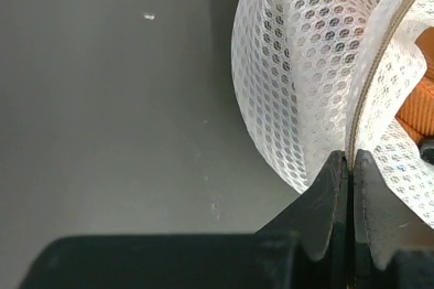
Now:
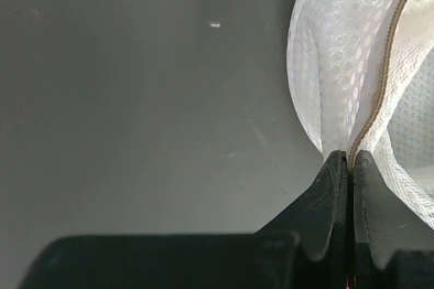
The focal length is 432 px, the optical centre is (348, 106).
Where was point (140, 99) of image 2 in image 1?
[54, 94]
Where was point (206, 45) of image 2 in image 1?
[137, 38]
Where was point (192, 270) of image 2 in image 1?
on the gripper
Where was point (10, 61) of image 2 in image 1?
out of view
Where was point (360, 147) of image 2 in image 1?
moved
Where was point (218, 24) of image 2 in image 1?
[152, 17]
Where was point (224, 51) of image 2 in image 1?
[156, 46]
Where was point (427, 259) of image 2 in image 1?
on the gripper
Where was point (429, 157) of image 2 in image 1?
hidden
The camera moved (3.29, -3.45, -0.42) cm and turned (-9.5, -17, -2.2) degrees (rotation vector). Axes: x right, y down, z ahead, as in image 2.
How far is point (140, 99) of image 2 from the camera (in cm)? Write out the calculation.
In image 1: (54, 94)
Lens distortion: small
With the camera's turn undone = (54, 94) rotated by (9.5, 17, 2.2) degrees = (212, 20)
Parallax in y = 20 - 99 = -79 px
Pixels from centre = 20 - 106 = -86 px
Depth = (focal length * move down - pixels from centre * move ahead) / parallax = (432 * (-3.45) - (-86) * (-0.42)) / (-79) = (-1490.4 - 36.12) / (-79) = -1526.52 / (-79) = 19.3 cm
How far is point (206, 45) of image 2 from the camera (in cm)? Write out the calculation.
In image 1: (137, 38)
Lens distortion: small
With the camera's turn undone = (137, 38) rotated by (9.5, 17, 2.2) degrees = (278, -34)
Parallax in y = -34 - 45 = -79 px
Pixels from centre = -34 - 106 = -140 px
Depth = (focal length * move down - pixels from centre * move ahead) / parallax = (432 * (-3.45) - (-140) * (-0.42)) / (-79) = (-1490.4 - 58.8) / (-79) = -1549.2 / (-79) = 19.6 cm
